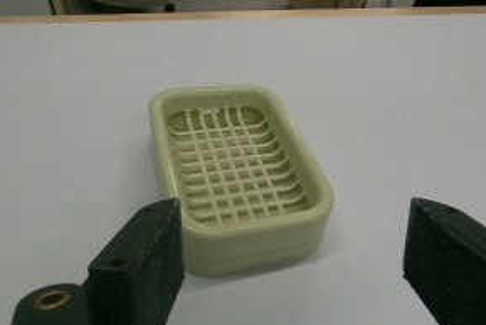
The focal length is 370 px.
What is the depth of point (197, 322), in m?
0.17
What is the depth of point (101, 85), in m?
0.29
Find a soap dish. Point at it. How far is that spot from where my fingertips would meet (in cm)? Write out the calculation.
Where the fingertips would meet: at (286, 226), depth ≈ 11.4 cm
Soap dish: at (239, 174), depth ≈ 21.7 cm
Forward = object depth - fingertip depth = 21.7 - 11.4 = 10.3 cm
Right of the fingertips ≈ -1.9 cm
Down from the fingertips ≈ -2.4 cm
Straight-line distance = √(forward² + right² + down²) = √(10.3² + (-1.9)² + (-2.4)²) = 10.7 cm
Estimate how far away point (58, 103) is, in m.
0.26
